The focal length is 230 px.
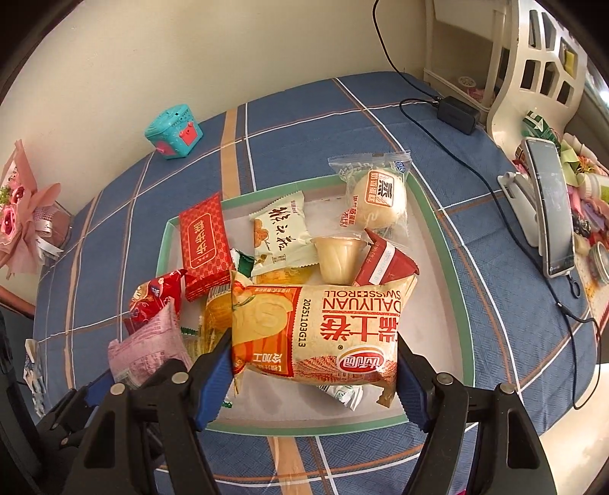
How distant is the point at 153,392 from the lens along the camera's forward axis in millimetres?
66

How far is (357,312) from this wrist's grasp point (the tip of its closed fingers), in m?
0.045

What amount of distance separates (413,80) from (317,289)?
532 millimetres

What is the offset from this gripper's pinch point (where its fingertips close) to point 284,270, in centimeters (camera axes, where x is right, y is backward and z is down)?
(-2.3, -8.1, -3.4)

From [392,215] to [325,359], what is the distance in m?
0.142

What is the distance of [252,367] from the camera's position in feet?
0.309

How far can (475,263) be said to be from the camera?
194 mm

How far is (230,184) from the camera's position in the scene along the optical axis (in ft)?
0.946

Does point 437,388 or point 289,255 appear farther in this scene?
point 289,255

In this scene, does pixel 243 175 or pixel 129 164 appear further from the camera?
pixel 129 164

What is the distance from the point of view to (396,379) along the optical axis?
0.298ft

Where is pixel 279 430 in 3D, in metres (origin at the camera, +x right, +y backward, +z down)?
(-0.023, -0.153, 0.128)

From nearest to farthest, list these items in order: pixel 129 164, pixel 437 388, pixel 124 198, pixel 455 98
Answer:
pixel 437 388, pixel 455 98, pixel 124 198, pixel 129 164

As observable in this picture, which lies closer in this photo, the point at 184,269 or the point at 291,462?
the point at 291,462

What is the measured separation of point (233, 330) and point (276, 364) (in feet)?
0.080

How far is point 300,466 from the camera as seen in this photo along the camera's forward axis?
15.2cm

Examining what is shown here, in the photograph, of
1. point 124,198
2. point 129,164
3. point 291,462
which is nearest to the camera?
point 291,462

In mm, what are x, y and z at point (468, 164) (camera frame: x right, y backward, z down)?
(218, -241, -142)

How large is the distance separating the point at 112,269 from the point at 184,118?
28.4 cm

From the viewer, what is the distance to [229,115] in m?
0.381

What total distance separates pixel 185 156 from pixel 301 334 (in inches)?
16.14

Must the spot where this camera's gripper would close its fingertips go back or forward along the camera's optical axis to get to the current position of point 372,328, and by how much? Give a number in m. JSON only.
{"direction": "back", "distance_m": 0.040}

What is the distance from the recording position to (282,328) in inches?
3.69

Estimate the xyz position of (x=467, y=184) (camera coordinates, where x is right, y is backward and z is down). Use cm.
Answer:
(19.9, -23.0, -10.5)

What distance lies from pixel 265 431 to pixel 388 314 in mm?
141

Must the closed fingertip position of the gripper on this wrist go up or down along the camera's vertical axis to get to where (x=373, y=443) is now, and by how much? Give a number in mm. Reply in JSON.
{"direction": "down", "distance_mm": 111}

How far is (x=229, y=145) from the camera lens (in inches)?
12.72
